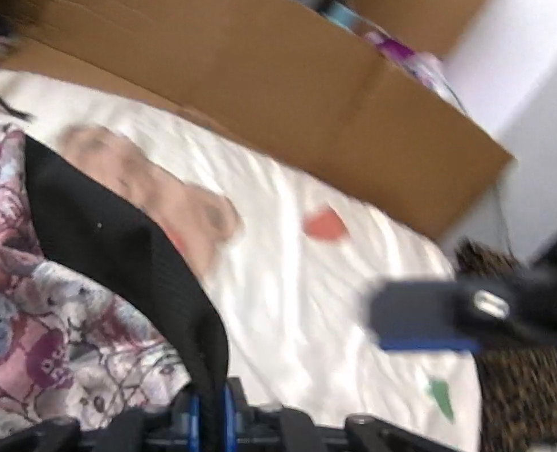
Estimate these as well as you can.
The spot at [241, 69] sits 58.3cm from the camera.
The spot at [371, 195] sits 61.1cm from the camera.
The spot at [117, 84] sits 56.6cm from the camera.
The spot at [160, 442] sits 8.0cm from the camera.
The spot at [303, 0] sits 55.1cm from the camera.
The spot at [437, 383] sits 41.3cm from the camera.
